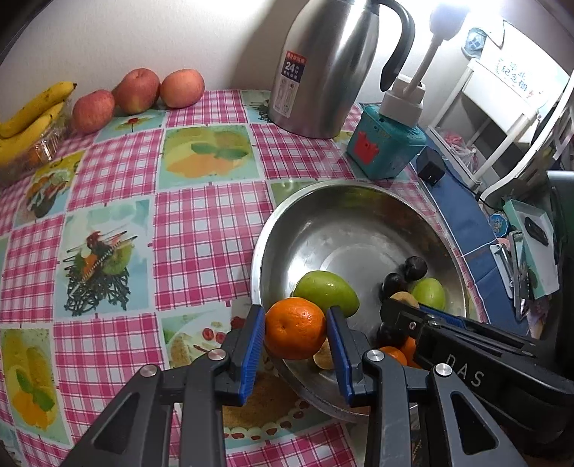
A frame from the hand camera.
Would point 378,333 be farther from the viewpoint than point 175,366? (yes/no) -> yes
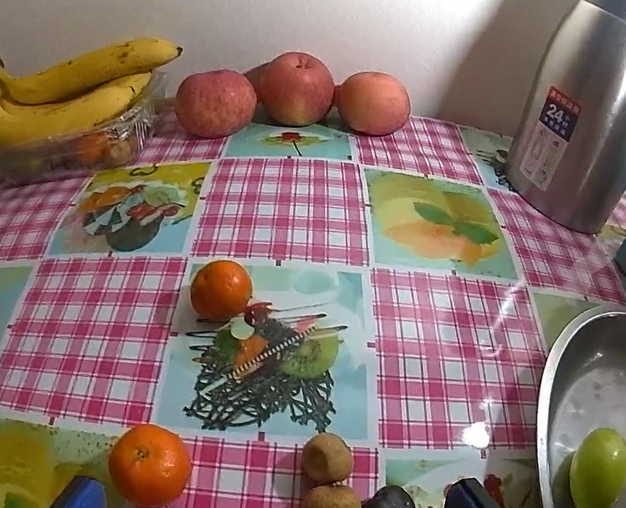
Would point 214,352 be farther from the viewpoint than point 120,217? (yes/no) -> no
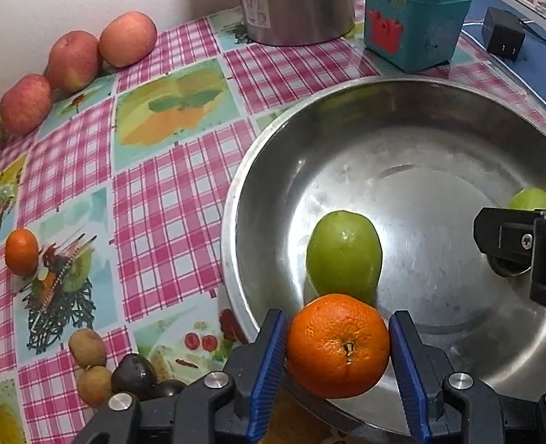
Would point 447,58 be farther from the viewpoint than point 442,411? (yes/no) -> yes
